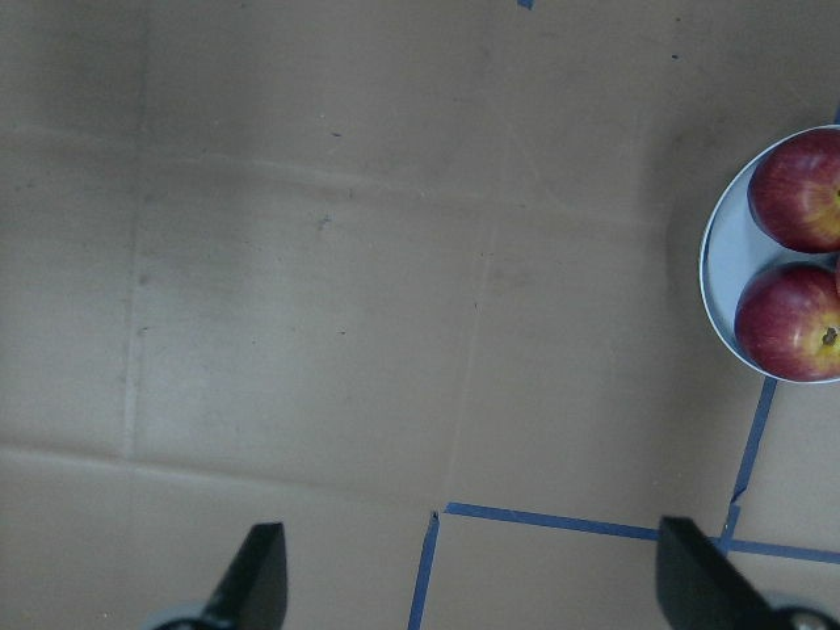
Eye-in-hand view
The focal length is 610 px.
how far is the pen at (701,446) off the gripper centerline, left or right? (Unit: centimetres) I can't spot any pen.
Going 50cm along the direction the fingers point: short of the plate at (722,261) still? No.
